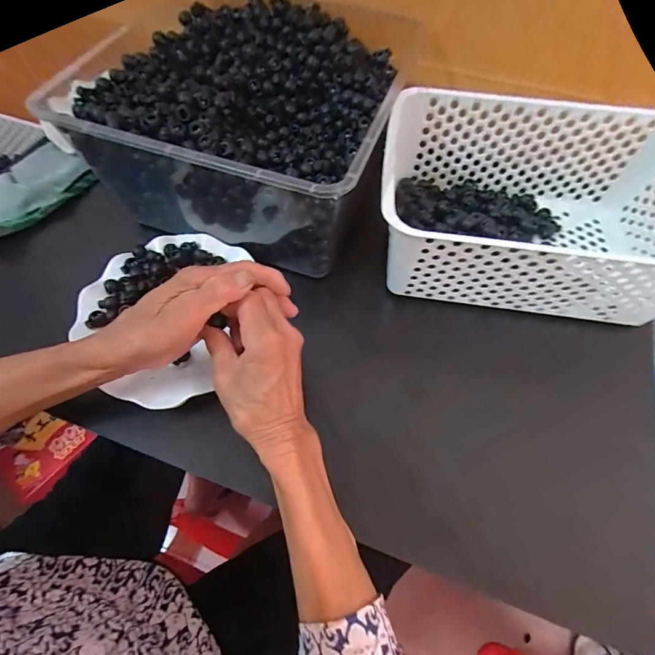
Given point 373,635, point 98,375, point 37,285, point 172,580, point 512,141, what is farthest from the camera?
point 37,285

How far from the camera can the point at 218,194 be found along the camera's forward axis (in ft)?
1.09

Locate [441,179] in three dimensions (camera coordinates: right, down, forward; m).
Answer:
(0.144, -0.187, 0.460)

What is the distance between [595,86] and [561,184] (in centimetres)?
23.7

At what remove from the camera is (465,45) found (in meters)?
0.46

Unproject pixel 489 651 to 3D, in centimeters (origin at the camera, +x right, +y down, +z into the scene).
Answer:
(37.3, 74.5, 83.4)

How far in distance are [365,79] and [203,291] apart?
0.30 metres

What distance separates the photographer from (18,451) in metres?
0.92

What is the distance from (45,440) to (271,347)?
1.01 m

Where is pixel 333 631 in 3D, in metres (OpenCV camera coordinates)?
(0.004, 0.193, 0.231)

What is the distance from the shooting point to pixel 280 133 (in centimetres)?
40.1

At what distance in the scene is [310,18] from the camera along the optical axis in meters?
0.39

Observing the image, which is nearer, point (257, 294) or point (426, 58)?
point (257, 294)

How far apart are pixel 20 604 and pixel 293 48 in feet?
1.85

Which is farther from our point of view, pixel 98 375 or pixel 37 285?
pixel 37 285

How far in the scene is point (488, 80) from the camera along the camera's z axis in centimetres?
50.6

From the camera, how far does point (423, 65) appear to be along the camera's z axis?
1.475 ft

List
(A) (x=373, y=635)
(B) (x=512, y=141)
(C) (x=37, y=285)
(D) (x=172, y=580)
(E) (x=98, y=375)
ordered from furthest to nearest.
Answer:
(C) (x=37, y=285)
(B) (x=512, y=141)
(D) (x=172, y=580)
(E) (x=98, y=375)
(A) (x=373, y=635)

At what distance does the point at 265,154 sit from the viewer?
13.93 inches

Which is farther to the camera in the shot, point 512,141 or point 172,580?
point 512,141

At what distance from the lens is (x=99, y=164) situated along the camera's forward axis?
1.188 feet

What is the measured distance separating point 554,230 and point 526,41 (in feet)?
0.87

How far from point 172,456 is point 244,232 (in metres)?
0.24
